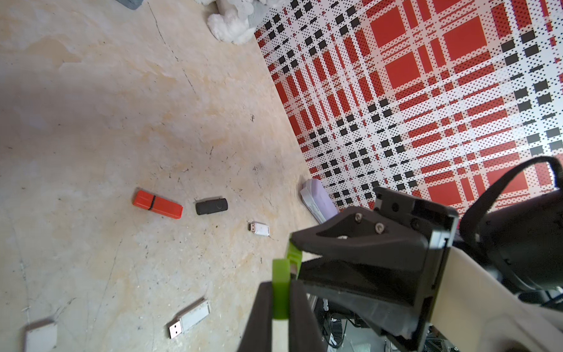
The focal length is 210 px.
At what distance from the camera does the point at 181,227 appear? Roughly 286mm.
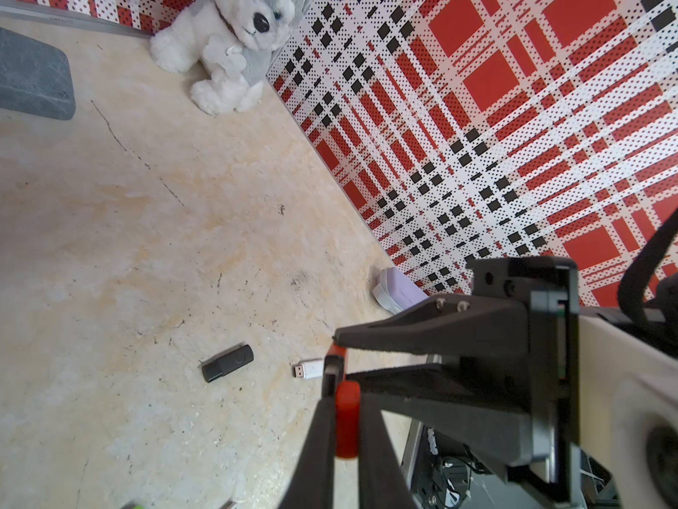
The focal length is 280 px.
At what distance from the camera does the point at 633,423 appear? Roughly 73mm.
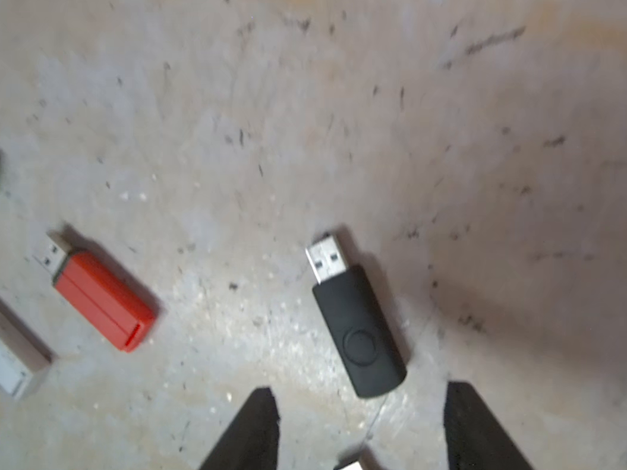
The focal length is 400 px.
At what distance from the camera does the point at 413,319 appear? Roughly 138mm.
